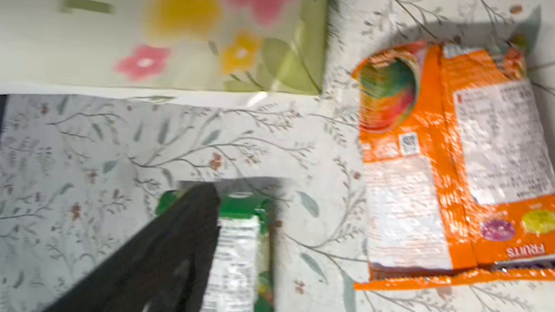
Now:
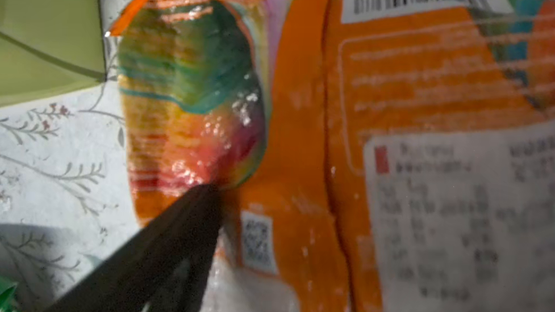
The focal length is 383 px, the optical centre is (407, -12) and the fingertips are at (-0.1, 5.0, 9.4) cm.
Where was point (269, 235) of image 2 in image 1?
[415, 138]
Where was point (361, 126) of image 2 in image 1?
[452, 88]
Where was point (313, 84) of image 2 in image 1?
[436, 79]
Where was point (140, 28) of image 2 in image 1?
[364, 70]
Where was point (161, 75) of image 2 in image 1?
[372, 87]
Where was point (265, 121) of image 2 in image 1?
[416, 95]
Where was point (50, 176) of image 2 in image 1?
[284, 149]
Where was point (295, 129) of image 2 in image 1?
[429, 94]
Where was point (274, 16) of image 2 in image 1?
[420, 60]
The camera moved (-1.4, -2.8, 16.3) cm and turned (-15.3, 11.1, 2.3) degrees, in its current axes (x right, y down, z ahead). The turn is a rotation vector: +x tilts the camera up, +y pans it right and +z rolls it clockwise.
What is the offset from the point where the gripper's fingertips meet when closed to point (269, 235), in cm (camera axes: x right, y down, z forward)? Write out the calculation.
Match in image 1: (415, 138)
Lens distortion: small
Without the rotation = (415, 138) rotated by (15.3, -11.1, -2.3) degrees = (345, 31)
Shift in y = 31 - 235 = -204 px
Pixels from centre = 31 - (-12) = 43 px
Depth = (focal length * move down - pixels from centre * move ahead) / shift = (383 * (-2.8) - 43 * 16.3) / (-204) = (-1072.4 - 700.9) / (-204) = -1773.3 / (-204) = 8.7 cm
Right of the camera ~ -3.1 cm
Down from the camera ~ 5.3 cm
From the fingertips = (right, down, depth) - fingertips = (-3.1, 5.3, 8.7) - (-0.1, 5.0, 9.4) = (-3.0, 0.3, -0.7) cm
Would closing now pinch that exact spot? maybe
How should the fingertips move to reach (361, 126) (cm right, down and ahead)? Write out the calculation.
Match in image 1: (452, 88)
Lens distortion: small, but non-square pixels can throw off triangulation
Depth by eye ~ 7.4 cm
Right of the camera ~ -0.9 cm
Down from the camera ~ 2.5 cm
From the fingertips = (right, down, depth) - fingertips = (-0.9, 2.5, 7.4) - (-0.1, 5.0, 9.4) = (-0.8, -2.5, -2.0) cm
Would closing now pinch that exact spot? no
